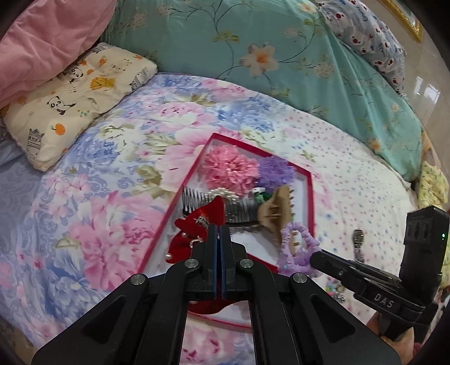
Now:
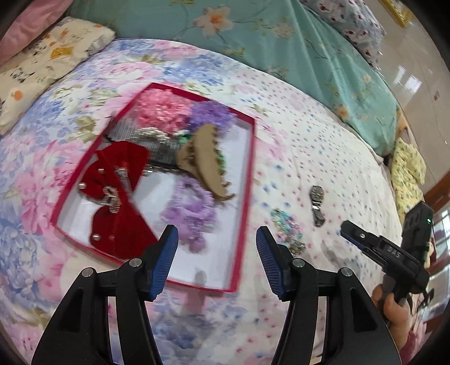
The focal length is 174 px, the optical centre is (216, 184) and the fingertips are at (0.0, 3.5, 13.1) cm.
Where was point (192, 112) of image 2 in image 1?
[259, 172]
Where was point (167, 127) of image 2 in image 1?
[238, 189]
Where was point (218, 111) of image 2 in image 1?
[281, 167]
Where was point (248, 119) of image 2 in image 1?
[305, 172]
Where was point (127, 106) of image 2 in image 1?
[195, 162]
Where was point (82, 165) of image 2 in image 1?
[163, 227]
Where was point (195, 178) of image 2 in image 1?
[272, 233]
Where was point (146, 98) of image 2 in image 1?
[216, 156]
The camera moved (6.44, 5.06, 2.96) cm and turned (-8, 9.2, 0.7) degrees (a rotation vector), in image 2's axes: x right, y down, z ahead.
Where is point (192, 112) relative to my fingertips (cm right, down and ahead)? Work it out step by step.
Same point in image 1: (259, 172)
Lens distortion: too large to triangulate
Estimated depth ≈ 25.8 cm
Right of the camera ≈ -3.9 cm
Down from the camera ≈ -11.6 cm
Offset = (right, down, depth) - fingertips = (-3.9, -11.6, 25.8) - (0.0, 3.5, 13.1) = (-3.9, -15.1, 12.7) cm
Would the fingertips close on that exact spot? no
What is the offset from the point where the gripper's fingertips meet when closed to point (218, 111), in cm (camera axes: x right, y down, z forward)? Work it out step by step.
Same point in image 1: (281, 167)
Lens distortion: too large to triangulate
Estimated depth ≈ 27.3 cm
Right of the camera ≈ 0.3 cm
Down from the camera ≈ -12.2 cm
Offset = (right, down, depth) - fingertips = (0.3, -12.2, 27.3) - (0.0, 3.5, 13.1) = (0.3, -15.7, 14.2) cm
Would the fingertips close on that exact spot? no
